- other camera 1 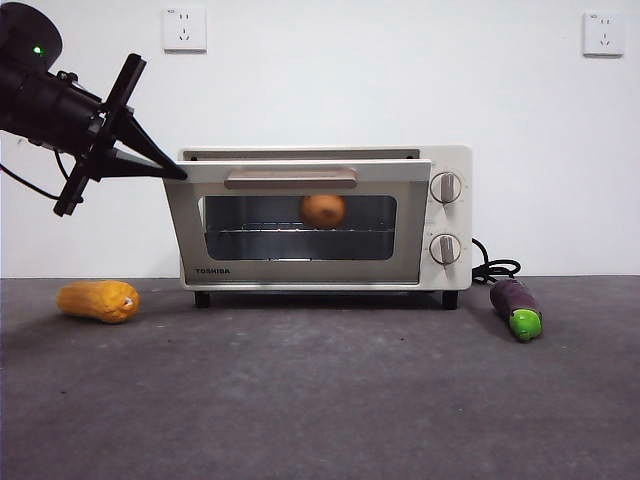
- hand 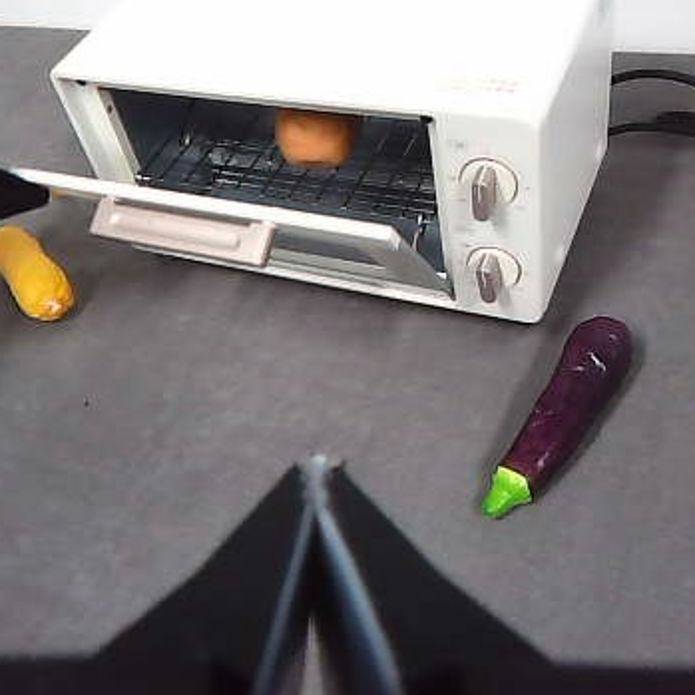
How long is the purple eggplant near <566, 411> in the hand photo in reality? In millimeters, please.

roughly 152 mm

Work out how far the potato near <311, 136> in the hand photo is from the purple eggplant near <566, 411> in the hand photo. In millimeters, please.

roughly 252 mm

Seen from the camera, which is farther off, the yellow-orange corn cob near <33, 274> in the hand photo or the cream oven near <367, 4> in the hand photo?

the yellow-orange corn cob

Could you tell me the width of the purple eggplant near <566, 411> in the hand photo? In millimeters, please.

roughly 40 mm

